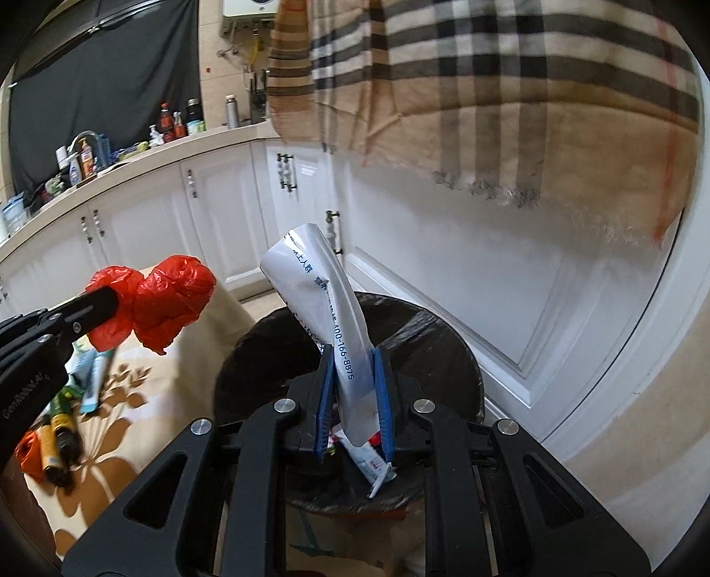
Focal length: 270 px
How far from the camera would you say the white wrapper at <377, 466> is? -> 26.5 cm
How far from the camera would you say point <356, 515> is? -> 14.5 cm
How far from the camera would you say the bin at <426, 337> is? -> 31.6 cm
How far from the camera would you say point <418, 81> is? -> 20.6 cm
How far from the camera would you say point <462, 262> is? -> 32.5 cm
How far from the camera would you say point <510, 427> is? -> 6.3 cm
